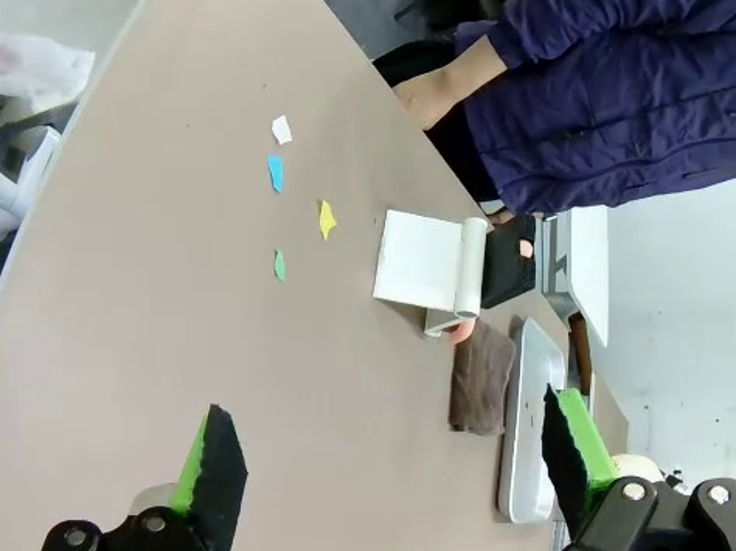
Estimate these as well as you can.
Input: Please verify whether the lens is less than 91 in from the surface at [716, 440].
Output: No
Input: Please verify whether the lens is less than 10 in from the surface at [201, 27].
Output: No
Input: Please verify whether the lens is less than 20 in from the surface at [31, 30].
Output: No
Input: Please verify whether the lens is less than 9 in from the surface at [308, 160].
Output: No
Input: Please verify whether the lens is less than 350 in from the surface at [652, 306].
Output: Yes
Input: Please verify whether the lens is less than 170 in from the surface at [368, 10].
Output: Yes
